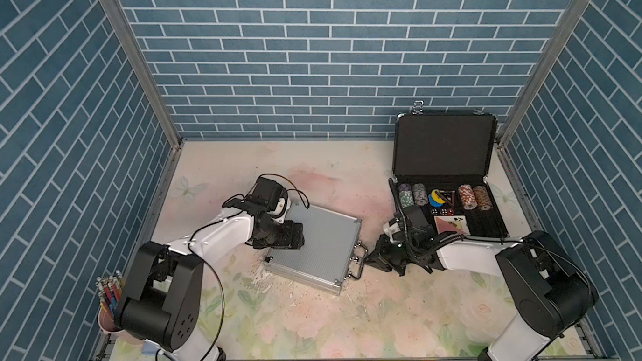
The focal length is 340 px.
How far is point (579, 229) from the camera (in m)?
0.907
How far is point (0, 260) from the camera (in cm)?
59.0
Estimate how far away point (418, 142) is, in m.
1.037
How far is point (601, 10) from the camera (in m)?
0.834
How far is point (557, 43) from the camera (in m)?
0.958
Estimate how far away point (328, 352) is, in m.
0.797
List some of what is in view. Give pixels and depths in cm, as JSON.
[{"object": "brown blue chip stack", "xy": [484, 201], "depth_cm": 102.2}]
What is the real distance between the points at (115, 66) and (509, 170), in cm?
128.7
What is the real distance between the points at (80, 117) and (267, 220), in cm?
50.0
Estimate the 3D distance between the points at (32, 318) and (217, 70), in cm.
74.4
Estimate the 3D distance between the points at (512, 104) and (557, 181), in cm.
31.4
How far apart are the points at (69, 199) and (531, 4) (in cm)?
122.2
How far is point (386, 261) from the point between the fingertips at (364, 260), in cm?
10.2
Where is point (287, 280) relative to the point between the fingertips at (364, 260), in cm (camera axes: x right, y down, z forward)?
-20.4, 4.6, -2.0
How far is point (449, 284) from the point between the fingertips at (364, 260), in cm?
23.1
